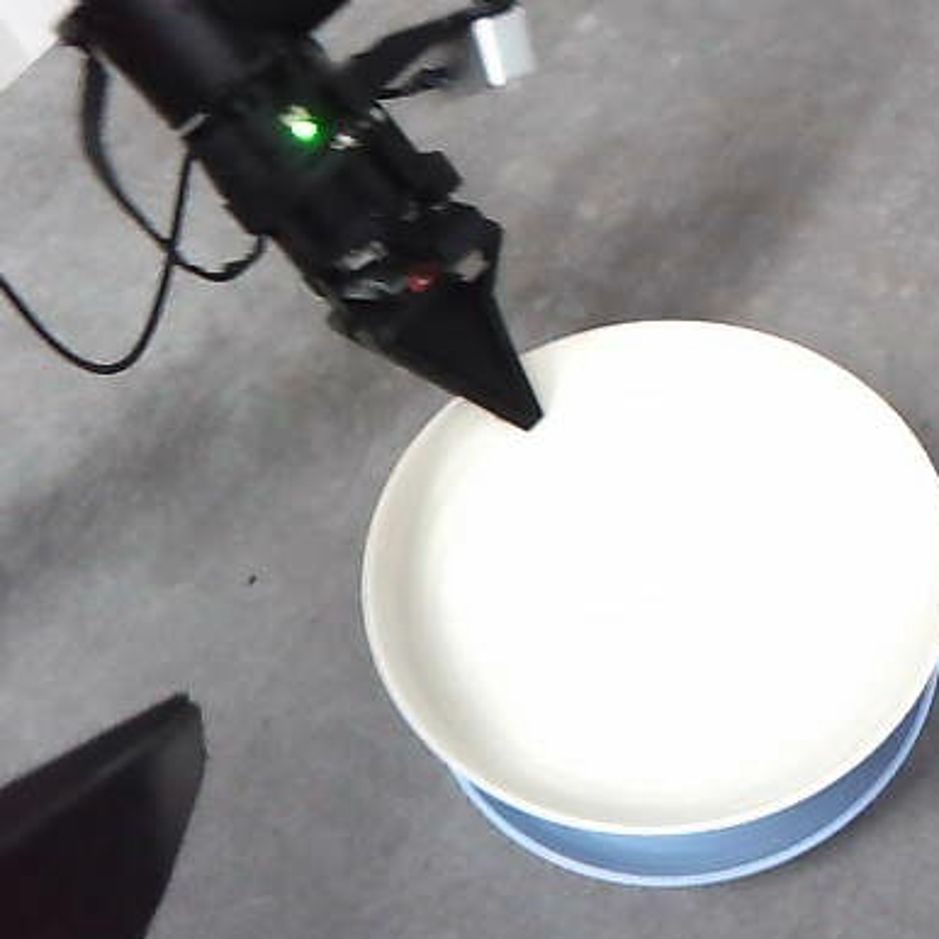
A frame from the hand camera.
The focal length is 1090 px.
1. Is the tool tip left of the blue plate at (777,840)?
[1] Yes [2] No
1
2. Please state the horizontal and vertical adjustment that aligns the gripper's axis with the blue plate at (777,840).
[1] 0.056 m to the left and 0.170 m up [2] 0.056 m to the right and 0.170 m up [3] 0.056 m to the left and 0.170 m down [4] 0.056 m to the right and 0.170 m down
4
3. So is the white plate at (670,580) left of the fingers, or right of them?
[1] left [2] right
2
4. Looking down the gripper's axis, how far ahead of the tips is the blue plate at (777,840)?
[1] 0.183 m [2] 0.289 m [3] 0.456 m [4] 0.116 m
1
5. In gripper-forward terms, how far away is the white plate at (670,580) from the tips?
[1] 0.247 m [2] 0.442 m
1
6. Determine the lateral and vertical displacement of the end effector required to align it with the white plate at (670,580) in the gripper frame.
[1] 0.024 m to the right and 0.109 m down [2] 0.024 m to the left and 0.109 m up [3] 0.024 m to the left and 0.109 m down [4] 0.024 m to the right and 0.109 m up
1
